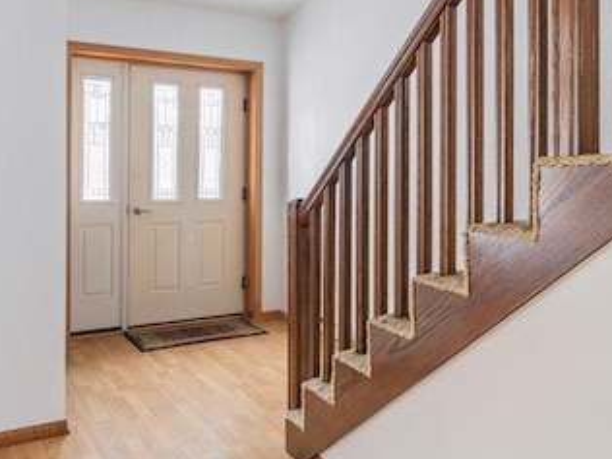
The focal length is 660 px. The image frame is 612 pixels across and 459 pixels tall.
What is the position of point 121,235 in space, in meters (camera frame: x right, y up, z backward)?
(-1.34, -0.02, -5.10)

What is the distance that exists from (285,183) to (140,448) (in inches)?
109

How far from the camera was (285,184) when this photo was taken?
17.6ft

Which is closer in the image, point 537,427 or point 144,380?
point 537,427

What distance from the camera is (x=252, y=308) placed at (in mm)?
5423

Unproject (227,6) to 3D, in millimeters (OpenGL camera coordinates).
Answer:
(-588, 1710, -5022)

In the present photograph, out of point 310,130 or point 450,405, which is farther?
point 310,130

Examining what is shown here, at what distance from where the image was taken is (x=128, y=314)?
5.16 meters

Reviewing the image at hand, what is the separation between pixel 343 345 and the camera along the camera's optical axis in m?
2.47

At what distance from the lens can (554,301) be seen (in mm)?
1439

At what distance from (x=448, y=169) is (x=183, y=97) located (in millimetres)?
3661

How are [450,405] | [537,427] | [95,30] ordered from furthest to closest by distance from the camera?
[95,30]
[450,405]
[537,427]

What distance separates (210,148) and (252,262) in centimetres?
97

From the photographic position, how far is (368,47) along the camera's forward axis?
12.9 ft

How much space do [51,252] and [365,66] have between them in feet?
6.76

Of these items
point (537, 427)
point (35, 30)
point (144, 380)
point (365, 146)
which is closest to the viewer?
point (537, 427)

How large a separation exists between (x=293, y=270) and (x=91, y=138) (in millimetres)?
2773

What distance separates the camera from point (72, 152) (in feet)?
15.9

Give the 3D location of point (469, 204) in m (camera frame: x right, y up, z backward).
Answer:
(0.45, 0.07, -1.75)

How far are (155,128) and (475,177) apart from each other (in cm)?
378

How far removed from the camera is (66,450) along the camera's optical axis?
9.61 ft

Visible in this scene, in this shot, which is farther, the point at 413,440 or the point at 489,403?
the point at 413,440

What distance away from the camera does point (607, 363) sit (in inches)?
52.6
